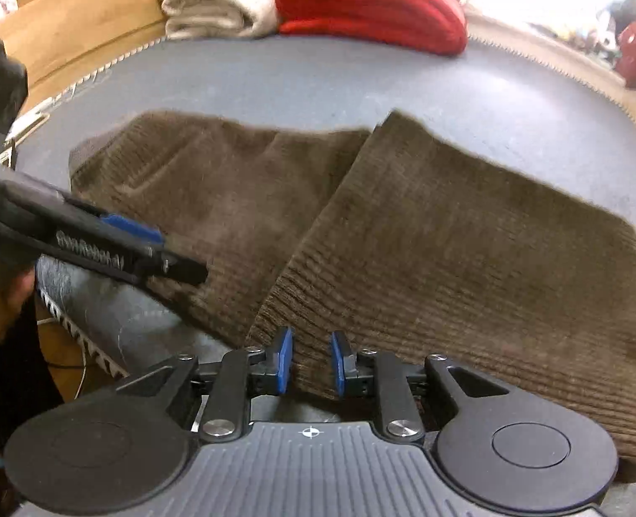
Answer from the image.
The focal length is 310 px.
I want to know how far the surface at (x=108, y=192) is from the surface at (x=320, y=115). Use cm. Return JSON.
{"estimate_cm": 31.2}
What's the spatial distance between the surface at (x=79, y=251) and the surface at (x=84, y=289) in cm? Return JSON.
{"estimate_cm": 15.1}
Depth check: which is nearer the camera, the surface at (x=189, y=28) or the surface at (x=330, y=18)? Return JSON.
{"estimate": "surface at (x=330, y=18)"}
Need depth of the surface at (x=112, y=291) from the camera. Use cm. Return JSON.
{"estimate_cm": 24.0}
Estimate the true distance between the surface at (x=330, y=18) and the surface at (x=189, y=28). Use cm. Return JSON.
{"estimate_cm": 58.0}
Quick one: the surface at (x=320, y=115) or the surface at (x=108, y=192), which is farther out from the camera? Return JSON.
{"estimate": "surface at (x=320, y=115)"}
